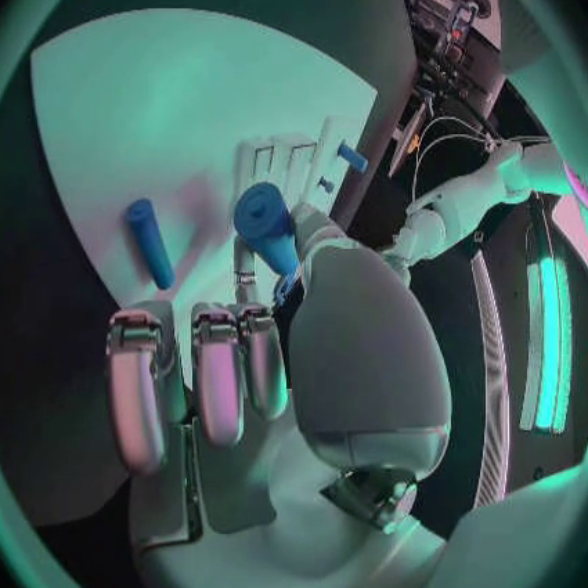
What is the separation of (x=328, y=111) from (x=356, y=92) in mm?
69

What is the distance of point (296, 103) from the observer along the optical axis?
0.122 metres

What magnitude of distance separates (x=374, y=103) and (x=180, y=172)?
330mm

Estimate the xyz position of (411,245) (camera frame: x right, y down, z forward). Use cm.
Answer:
(24.9, -8.0, 34.3)

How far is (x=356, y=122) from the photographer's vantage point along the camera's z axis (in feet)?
0.743

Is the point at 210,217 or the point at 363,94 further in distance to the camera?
the point at 363,94

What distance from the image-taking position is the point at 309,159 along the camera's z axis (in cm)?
15.7

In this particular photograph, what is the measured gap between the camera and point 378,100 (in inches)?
9.66

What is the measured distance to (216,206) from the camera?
126 millimetres

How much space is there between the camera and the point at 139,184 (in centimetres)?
6.8

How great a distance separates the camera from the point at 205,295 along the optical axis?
176mm

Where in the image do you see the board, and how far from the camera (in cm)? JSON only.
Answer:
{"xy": [169, 107], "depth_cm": 5.9}

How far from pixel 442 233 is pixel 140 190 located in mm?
469

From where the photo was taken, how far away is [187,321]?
6.81 inches

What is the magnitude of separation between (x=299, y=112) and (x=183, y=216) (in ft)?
0.393

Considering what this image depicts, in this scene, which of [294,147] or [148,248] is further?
[294,147]

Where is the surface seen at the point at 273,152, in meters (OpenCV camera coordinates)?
(-0.015, -0.084, 0.121)

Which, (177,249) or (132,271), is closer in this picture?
(132,271)

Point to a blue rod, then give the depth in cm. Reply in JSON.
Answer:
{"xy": [148, 242], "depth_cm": 7.7}
